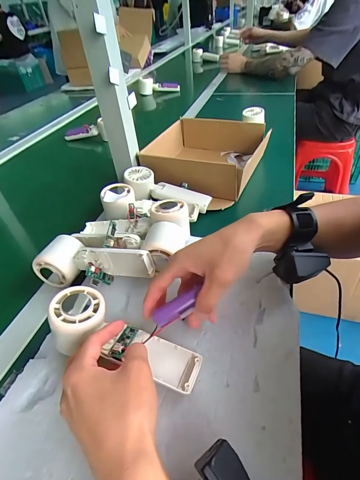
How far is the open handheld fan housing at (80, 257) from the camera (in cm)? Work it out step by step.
Opposite edges: (31, 266), (149, 253)
Physical span ~ 15.9 cm
Apparent span = sqrt((149 - 31)**2 + (266 - 253)**2) = 119 px
Focal length ~ 280 px
Depth = focal length * physical span / apparent span = 280 * 15.9 / 119 = 37.4 cm
